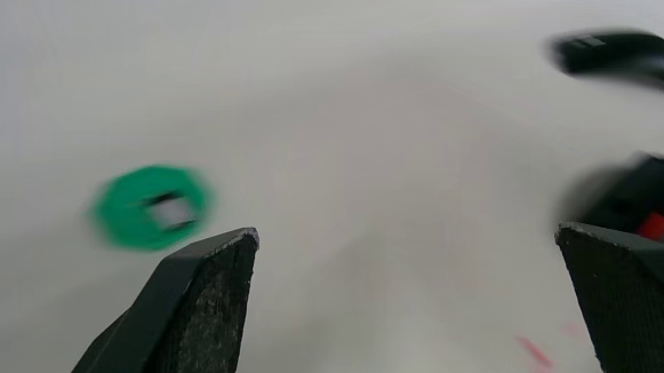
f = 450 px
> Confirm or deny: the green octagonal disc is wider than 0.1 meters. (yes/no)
no
